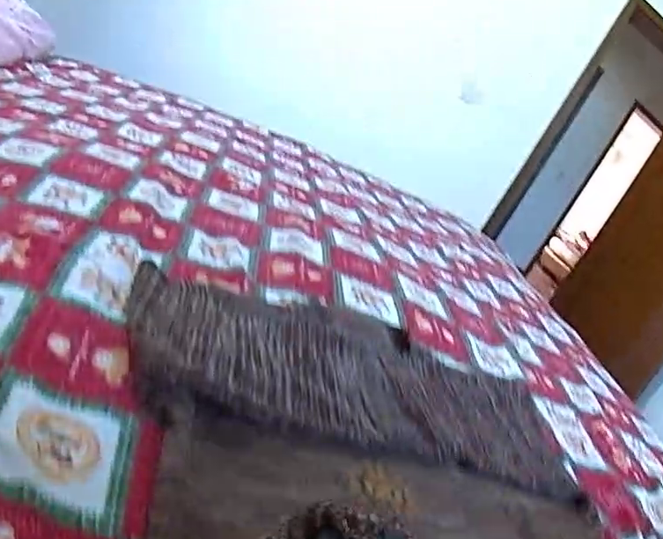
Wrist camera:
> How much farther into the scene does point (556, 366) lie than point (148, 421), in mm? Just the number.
503
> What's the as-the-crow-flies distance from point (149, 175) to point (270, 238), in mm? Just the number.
194
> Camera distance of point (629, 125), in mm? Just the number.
4191
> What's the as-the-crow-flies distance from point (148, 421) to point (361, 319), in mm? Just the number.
294
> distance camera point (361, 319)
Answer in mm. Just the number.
560
